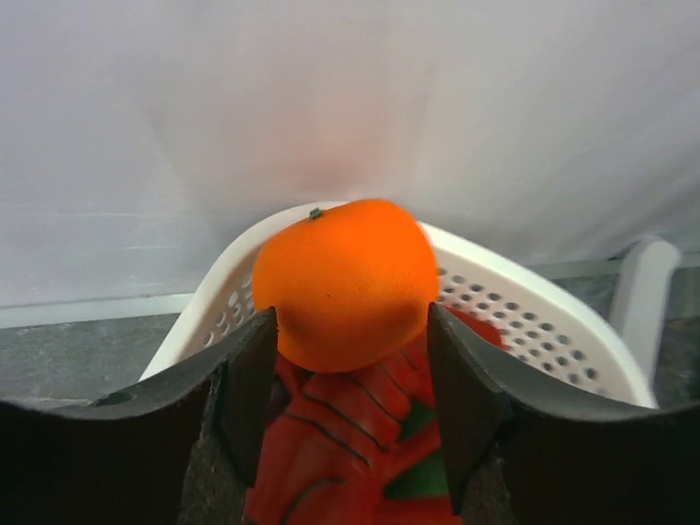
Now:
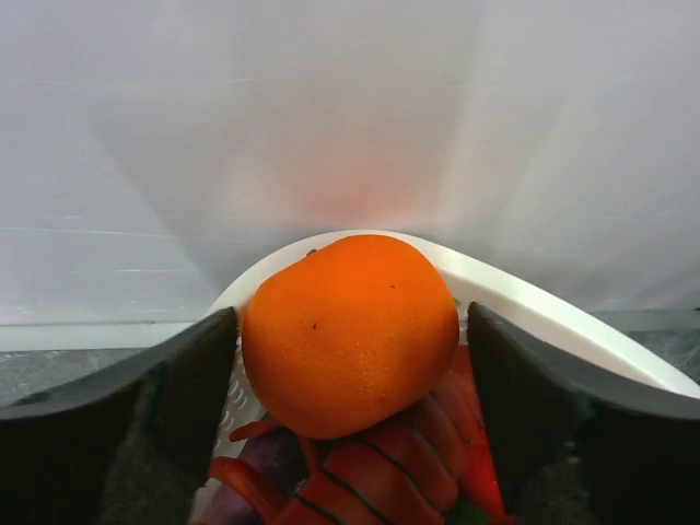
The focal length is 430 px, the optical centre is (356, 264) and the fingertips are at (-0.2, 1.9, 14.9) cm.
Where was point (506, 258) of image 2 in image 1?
[448, 219]
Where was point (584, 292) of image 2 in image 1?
[515, 248]
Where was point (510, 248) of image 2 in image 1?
[448, 211]
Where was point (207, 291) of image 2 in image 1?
[196, 264]
